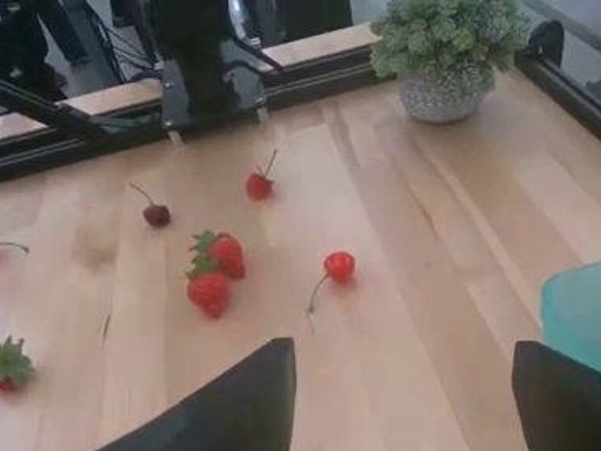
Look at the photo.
Is the red strawberry at (209, 283) wider than 0.69 inches in width? yep
The stemmed strawberry at (260, 185) doesn't move. Which direction in the frame, up or down, does the fruit at (4, 370) have to travel to reach it? up
Toward the stemmed strawberry at (260, 185) in the image: is the red strawberry at (209, 283) moved up or down? up
Direction check: does moving the fruit at (4, 370) to the red strawberry at (209, 283) mean going left or right in the image? right
